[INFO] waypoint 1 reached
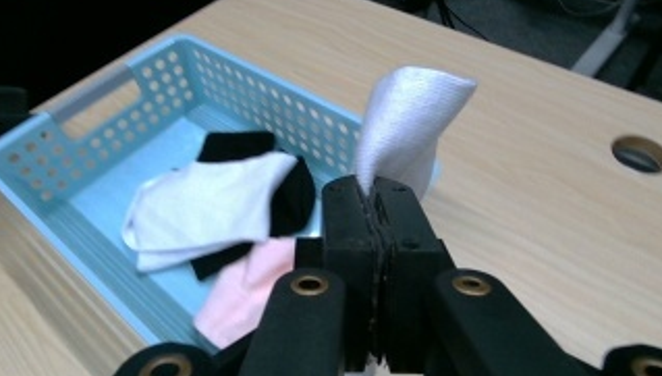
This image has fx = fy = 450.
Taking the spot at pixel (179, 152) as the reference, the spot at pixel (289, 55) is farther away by 0.10 m.
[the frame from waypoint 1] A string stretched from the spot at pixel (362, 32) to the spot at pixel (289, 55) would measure 0.10 m.
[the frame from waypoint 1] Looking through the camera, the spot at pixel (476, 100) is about 0.47 m away.
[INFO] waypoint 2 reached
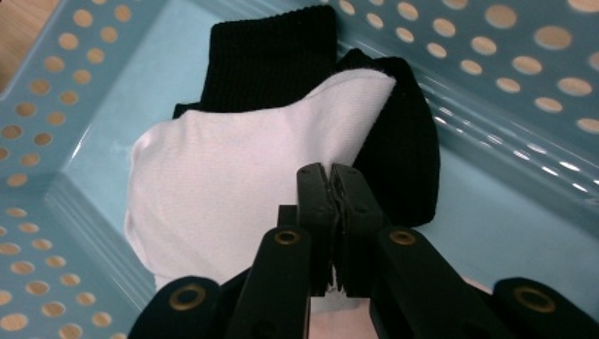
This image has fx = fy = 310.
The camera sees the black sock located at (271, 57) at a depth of 0.15 m.
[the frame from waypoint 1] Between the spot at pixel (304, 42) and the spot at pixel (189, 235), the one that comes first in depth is the spot at pixel (189, 235).
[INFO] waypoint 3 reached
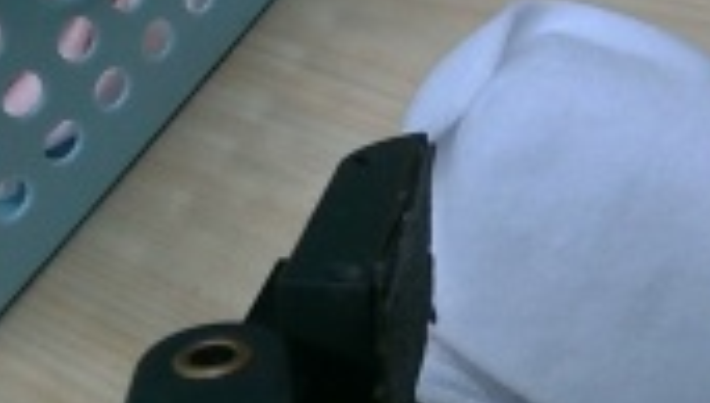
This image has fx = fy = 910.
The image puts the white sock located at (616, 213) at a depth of 0.15 m.
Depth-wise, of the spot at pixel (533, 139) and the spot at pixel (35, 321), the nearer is the spot at pixel (533, 139).
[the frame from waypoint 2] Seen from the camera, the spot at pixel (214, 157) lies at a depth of 0.14 m.
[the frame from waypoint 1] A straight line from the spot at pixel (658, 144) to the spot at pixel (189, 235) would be 0.43 m long.
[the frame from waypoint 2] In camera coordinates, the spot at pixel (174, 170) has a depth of 0.14 m.
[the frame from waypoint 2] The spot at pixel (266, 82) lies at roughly 0.15 m from the camera.
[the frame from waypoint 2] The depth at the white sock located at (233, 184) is 0.13 m.
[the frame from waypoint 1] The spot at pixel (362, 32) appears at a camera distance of 0.56 m.
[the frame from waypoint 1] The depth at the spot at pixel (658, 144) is 0.42 m.
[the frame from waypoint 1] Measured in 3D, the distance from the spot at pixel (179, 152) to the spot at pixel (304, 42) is 0.22 m.
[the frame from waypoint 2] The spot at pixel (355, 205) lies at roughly 0.08 m from the camera.
